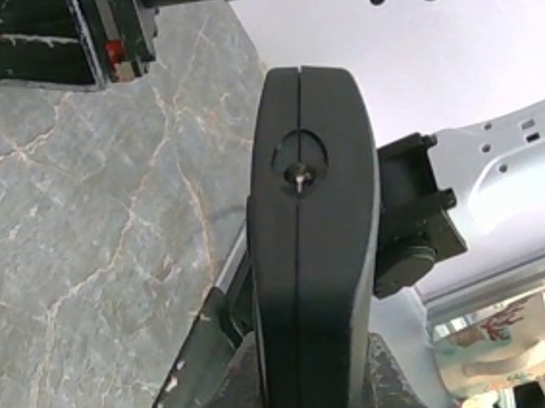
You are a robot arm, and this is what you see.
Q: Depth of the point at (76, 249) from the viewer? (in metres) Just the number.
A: 0.390
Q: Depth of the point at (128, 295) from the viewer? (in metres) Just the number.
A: 0.411
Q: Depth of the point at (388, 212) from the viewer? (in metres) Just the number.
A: 0.482
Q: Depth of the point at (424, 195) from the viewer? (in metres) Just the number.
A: 0.484
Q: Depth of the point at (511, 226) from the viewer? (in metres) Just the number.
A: 0.852
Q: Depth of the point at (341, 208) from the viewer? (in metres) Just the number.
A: 0.076
